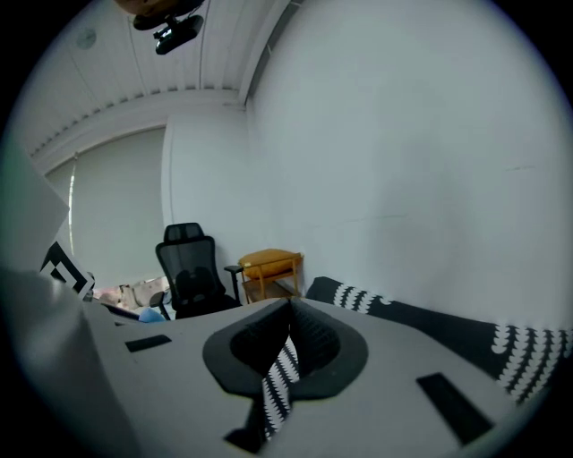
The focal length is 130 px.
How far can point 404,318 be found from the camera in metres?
0.308

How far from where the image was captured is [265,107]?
1083 millimetres

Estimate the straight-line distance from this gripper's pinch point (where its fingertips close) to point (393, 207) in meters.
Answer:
0.442

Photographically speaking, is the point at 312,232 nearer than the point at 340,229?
No

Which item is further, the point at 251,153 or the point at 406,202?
the point at 251,153

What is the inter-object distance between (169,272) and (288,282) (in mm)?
1064

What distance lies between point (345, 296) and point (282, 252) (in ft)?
1.894

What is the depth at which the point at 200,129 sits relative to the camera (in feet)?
4.319

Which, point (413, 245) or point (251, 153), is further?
point (251, 153)

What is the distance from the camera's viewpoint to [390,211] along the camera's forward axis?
37.8 centimetres

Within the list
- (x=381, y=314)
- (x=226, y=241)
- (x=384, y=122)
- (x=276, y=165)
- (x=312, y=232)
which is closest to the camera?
(x=384, y=122)

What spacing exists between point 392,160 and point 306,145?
1.644 feet

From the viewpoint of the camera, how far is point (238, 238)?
1462 millimetres

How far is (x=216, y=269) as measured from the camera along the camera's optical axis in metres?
1.191

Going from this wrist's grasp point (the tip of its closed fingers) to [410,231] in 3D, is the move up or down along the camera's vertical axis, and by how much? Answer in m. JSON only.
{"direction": "up", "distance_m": 0.053}

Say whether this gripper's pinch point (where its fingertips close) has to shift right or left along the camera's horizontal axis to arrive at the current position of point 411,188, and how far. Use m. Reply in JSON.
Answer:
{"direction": "right", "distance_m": 0.355}

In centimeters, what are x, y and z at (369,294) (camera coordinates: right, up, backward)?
(30.7, -24.9, -45.9)

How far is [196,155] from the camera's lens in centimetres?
130.6

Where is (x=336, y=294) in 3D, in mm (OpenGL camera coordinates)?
(212, -297, -584)

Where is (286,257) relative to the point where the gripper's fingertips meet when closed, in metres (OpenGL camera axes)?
(-0.019, -0.122, -0.797)

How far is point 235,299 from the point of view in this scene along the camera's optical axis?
1064 mm

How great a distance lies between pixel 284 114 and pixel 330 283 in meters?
1.173

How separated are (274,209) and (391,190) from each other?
98.9cm

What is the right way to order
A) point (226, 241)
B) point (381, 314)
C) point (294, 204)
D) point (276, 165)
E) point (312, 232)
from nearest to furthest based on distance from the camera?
point (381, 314), point (312, 232), point (294, 204), point (276, 165), point (226, 241)

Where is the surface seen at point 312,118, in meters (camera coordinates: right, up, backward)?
(0.118, 0.602, -0.595)

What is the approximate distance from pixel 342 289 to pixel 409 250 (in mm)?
338

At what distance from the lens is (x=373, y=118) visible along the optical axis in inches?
13.34
